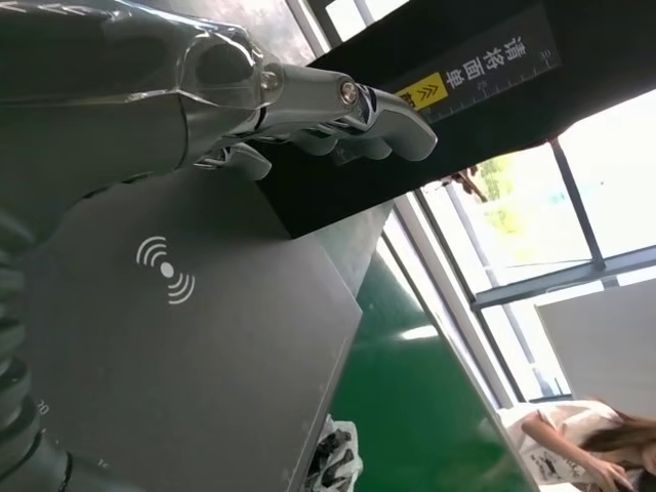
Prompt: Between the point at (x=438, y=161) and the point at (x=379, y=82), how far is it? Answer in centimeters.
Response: 6.4 cm

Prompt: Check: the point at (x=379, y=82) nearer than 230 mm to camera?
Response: no

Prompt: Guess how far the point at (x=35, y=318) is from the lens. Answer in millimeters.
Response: 186 mm

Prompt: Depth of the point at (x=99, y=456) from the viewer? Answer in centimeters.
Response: 18.9 cm

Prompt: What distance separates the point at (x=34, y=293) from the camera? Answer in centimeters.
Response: 18.9 cm

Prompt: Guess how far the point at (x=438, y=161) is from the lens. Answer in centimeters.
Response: 29.7 cm

